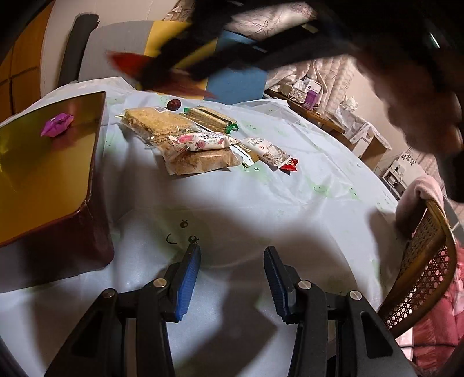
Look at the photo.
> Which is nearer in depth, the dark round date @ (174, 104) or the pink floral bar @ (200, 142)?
The pink floral bar is nearer.
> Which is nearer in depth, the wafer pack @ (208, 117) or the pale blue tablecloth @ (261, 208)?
The pale blue tablecloth is nearer.
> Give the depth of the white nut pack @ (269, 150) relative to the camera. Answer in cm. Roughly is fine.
Around 28 cm.
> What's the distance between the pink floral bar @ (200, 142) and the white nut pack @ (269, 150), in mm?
Close to 141 mm.
